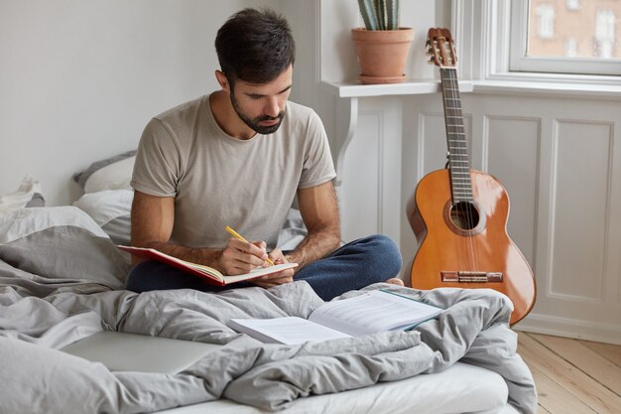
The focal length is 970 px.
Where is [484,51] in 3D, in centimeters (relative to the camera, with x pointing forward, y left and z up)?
(336, -60, 54)

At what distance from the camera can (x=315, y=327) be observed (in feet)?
6.92

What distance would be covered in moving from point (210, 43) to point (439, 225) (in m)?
1.19

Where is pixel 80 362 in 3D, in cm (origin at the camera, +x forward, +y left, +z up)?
(180, 42, -29)

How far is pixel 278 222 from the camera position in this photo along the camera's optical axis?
8.79ft

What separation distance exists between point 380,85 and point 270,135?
0.66m

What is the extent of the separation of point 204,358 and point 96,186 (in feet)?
4.63

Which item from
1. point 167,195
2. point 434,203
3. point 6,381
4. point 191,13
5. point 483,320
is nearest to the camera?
point 6,381

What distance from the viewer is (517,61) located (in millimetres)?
3414

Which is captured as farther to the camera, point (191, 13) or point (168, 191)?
point (191, 13)

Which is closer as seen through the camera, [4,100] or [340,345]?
[340,345]

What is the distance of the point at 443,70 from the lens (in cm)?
316

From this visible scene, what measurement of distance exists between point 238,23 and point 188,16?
3.72 feet

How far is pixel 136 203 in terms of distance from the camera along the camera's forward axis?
2523 millimetres

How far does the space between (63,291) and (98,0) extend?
4.12 feet

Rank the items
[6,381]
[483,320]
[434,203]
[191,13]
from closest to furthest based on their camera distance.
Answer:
[6,381] → [483,320] → [434,203] → [191,13]

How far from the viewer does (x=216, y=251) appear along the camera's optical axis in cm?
234

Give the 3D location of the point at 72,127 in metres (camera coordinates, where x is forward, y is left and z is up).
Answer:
(3.27, 0.80, 0.27)

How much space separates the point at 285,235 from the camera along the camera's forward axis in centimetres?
299

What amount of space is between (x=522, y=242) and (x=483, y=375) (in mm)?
1424

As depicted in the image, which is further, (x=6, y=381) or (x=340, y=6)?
(x=340, y=6)

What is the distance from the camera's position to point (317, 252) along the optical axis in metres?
2.61

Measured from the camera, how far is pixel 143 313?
2.15 metres
